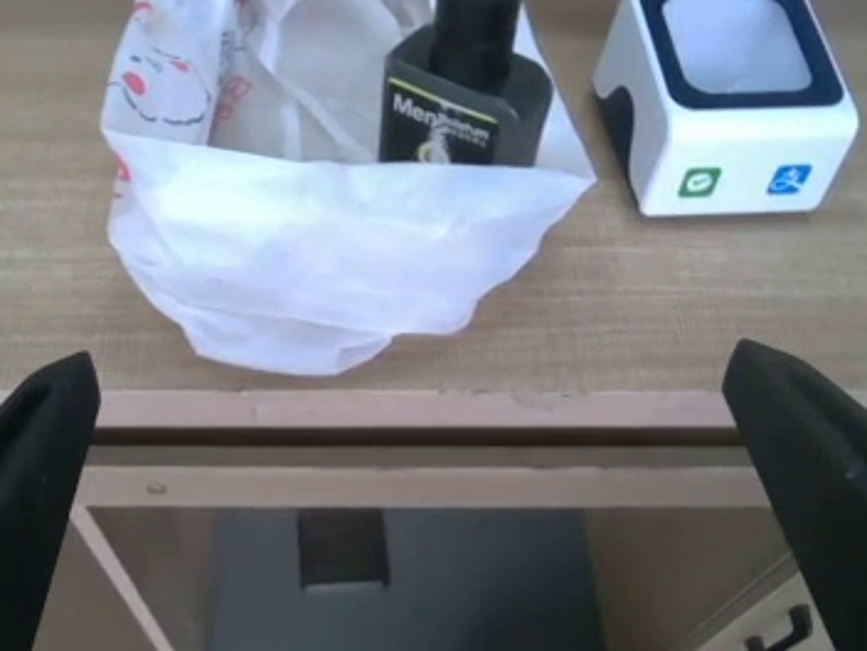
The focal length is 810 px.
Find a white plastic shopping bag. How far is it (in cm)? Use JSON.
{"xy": [309, 250], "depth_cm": 31.7}
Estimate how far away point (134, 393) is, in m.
0.35
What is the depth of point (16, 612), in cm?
9.6
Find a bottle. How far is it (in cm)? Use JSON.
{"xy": [466, 97], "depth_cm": 31.3}
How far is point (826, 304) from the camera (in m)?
0.39
